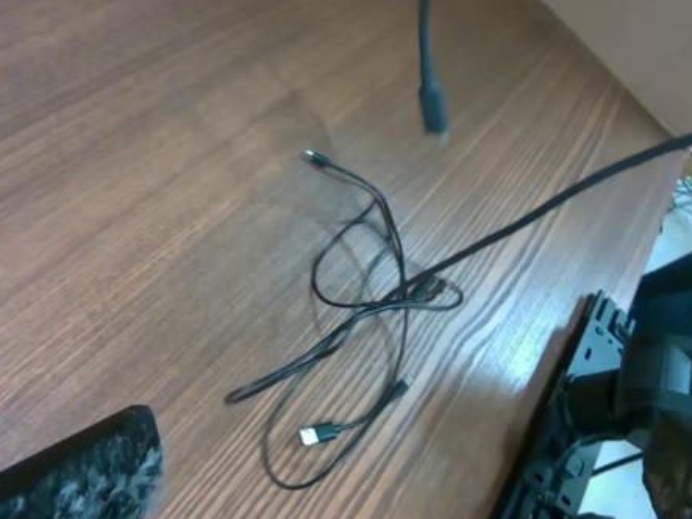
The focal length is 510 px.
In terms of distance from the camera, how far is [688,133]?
73.8cm

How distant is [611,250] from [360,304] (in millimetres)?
365

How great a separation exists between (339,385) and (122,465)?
36.0 centimetres

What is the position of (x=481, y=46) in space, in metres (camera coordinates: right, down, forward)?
(0.186, -0.292, 0.670)

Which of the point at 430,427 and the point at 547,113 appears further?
the point at 547,113

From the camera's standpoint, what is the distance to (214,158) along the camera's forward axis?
1.560 feet

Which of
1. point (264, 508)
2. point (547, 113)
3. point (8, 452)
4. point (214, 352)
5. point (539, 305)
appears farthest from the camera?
point (547, 113)

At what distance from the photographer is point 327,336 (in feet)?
1.480

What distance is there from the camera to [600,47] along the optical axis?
757 millimetres

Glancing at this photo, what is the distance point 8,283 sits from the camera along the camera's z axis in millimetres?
387

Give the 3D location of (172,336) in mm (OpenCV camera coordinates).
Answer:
(-132, 60, 410)

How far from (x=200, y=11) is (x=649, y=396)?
545 millimetres

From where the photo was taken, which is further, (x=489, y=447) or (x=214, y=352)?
(x=489, y=447)

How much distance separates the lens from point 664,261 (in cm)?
189.7

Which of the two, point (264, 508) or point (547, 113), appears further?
point (547, 113)

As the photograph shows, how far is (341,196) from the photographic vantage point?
50.7 centimetres

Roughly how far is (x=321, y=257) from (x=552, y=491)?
0.300m

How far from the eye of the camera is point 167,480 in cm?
37.5

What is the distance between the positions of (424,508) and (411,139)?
37.4 centimetres

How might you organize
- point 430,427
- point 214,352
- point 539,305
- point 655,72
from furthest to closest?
point 655,72, point 539,305, point 430,427, point 214,352

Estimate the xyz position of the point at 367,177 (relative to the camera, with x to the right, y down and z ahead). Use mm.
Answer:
(24, -85, 527)

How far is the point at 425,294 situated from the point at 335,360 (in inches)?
4.58

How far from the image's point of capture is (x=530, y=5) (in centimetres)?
74.9
